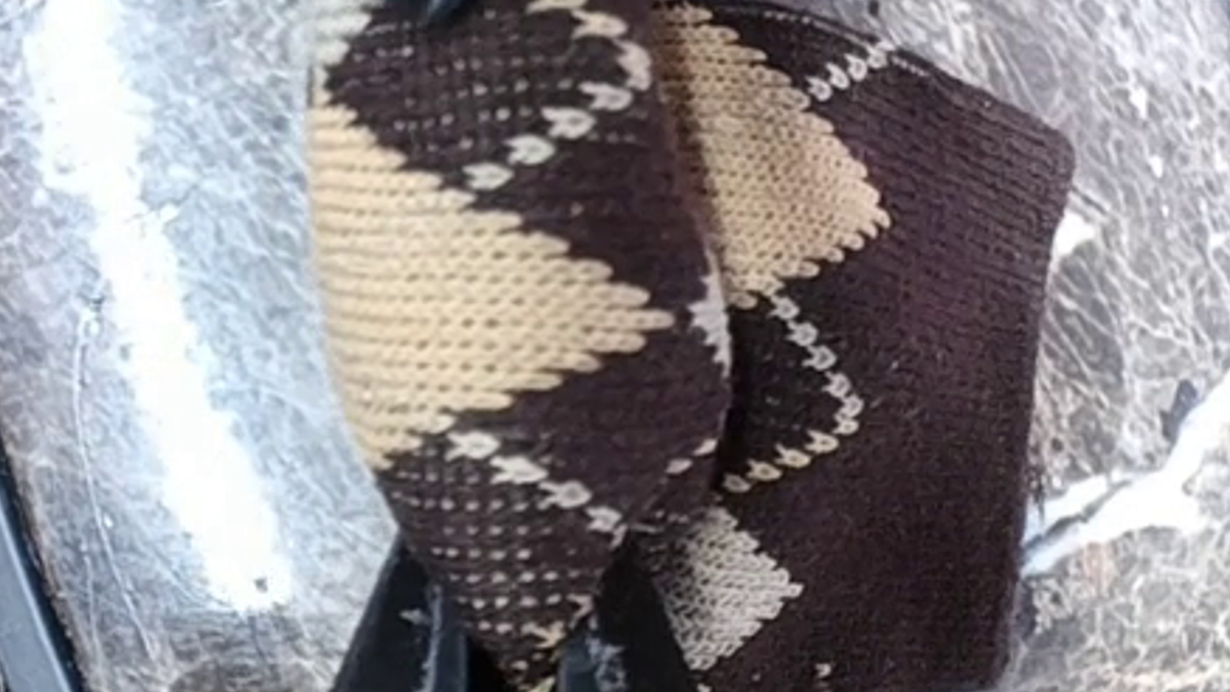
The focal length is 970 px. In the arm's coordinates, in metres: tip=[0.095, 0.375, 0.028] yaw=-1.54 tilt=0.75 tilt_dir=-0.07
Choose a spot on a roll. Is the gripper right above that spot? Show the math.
Roll: at (519, 240)
Going straight down, the gripper lands at: (502, 557)
Offset right in the image ≈ 0.000 m
Offset up in the image ≈ 0.026 m
Image right, in the arm's axes = (cos(yaw), sin(yaw)) = (cos(-1.54), sin(-1.54)) = (0.031, -1.000)
Image up, in the arm's axes = (-sin(yaw), cos(yaw)) = (1.000, 0.031)
Move = offset right × image right + offset up × image up = 0.000 × (0.031, -1.000) + 0.026 × (1.000, 0.031) = (0.026, 0.001) m
Target = tip + move = (0.095, 0.375) + (0.026, 0.001) = (0.121, 0.376) m
Length of the move = √(0.026² + 0.001²) = 0.026 m
Lined up (within 0.02 m)? 0.026 ≥ 0.02, so no
